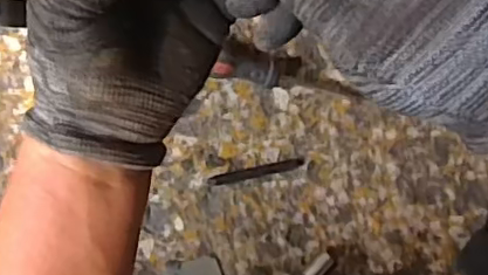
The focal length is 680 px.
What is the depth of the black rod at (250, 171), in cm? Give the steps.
Edge pixels: (207, 183), (305, 163)
Actual size: about 8.6 cm
Size in pixels = sqrt((305 - 207)^2 + (183 - 163)^2) = 100 px
Distance from the camera = focal length * actual size / size in pixels = 680 * 8.6 / 100 = 58.5 cm
